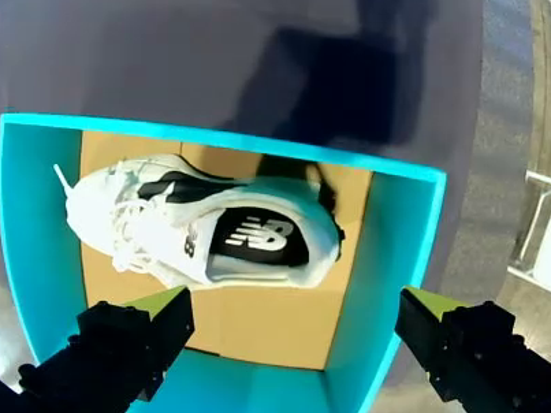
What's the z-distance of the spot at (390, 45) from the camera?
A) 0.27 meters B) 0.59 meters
A) 0.27 meters
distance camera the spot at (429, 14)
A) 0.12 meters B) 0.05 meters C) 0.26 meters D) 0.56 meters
C) 0.26 meters
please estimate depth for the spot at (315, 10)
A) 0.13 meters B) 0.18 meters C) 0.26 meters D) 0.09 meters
C) 0.26 meters
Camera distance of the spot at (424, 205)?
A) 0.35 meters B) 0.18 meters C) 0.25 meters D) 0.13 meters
B) 0.18 meters
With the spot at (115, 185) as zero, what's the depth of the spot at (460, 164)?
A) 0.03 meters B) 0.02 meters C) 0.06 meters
C) 0.06 meters
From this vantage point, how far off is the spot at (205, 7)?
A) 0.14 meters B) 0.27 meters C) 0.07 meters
B) 0.27 meters
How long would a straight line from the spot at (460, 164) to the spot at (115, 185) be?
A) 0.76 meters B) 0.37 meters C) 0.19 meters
B) 0.37 meters
